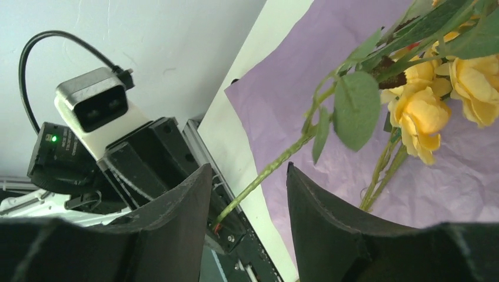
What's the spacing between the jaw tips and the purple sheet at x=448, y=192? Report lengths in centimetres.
25.2 centimetres
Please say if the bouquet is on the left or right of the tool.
Right
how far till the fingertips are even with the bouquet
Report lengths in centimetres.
9.4 centimetres
